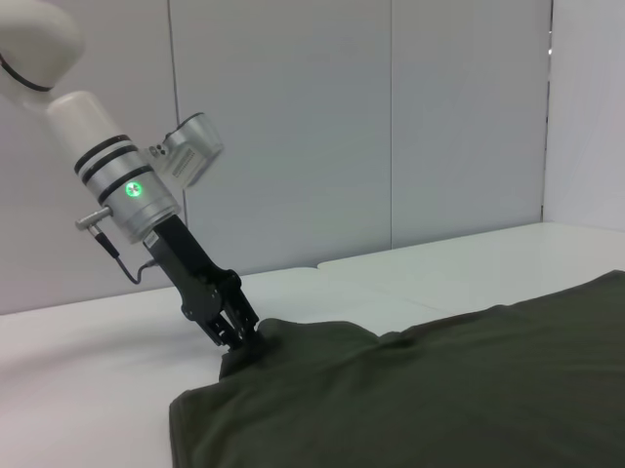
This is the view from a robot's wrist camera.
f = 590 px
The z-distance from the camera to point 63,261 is 80.0 cm.
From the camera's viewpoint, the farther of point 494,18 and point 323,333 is point 494,18.
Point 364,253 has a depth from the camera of 107.1 cm.
